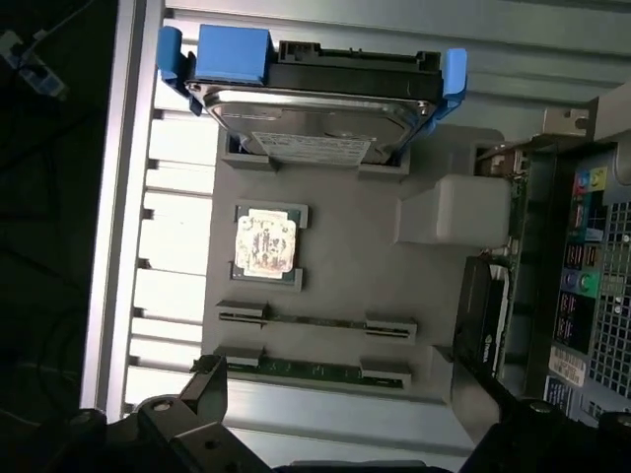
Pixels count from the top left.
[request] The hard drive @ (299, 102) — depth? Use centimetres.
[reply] 15.0 centimetres.
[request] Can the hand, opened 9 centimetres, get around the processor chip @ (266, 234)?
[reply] Yes.
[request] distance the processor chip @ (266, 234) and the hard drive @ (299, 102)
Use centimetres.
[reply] 14.1 centimetres.
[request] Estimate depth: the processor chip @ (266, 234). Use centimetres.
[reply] 28.0 centimetres.
